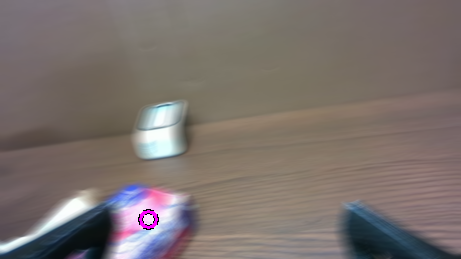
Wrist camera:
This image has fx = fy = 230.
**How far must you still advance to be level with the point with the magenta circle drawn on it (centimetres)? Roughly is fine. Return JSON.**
{"answer_cm": 14}

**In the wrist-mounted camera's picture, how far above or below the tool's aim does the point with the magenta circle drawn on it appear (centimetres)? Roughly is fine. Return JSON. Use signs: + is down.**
{"down_cm": 14}

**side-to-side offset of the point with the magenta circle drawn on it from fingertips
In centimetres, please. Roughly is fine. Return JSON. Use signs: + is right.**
{"right_cm": -10}

